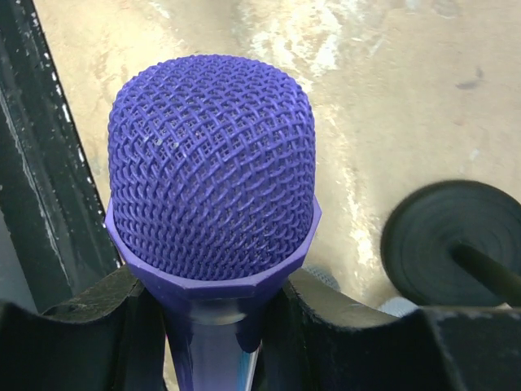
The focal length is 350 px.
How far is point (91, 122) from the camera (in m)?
0.343
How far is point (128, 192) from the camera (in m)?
0.074
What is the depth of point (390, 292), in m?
0.303
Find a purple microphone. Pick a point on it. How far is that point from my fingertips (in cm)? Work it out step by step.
Where the fingertips would meet: pixel (212, 263), depth ≈ 14.8 cm
Purple microphone: pixel (214, 212), depth ≈ 6.9 cm
Ahead = object depth - fingertip depth = 6.9 - 14.8 = -7.9 cm
Right of the fingertips ≈ 0.1 cm
Down from the fingertips ≈ -2.4 cm
Distance = √(ahead² + right² + down²) = √((-7.9)² + 0.1² + (-2.4)²) = 8.3 cm
